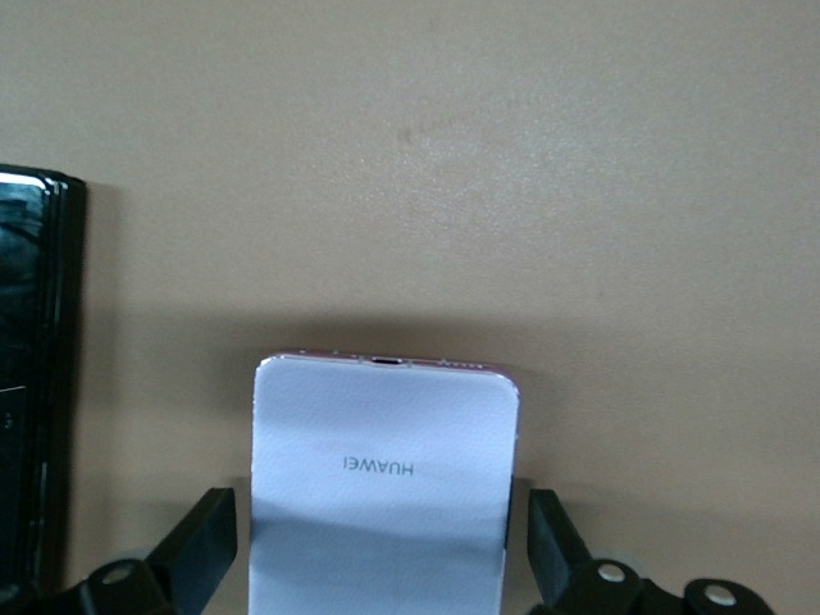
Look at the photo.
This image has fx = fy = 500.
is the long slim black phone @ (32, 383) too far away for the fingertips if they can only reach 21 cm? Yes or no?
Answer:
No.
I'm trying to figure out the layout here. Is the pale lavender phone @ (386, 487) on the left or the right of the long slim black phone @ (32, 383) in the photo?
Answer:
Right.
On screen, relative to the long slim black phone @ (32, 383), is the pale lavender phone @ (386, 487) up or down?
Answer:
Down.
